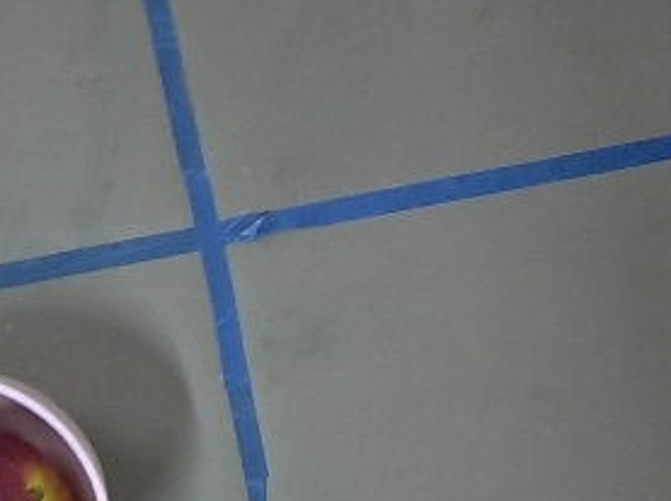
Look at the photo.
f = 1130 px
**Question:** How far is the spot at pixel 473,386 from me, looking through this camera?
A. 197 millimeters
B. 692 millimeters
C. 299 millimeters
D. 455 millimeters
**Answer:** D

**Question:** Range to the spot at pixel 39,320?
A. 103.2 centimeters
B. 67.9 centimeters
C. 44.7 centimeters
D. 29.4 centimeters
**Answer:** C

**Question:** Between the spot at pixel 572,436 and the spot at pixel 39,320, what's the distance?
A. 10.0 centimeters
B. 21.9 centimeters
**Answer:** B

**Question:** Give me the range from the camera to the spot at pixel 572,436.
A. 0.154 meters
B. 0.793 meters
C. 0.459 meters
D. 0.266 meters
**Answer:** C

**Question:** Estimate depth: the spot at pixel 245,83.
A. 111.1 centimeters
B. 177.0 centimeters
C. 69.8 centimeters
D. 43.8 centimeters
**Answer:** D

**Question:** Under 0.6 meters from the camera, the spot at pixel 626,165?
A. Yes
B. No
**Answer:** A

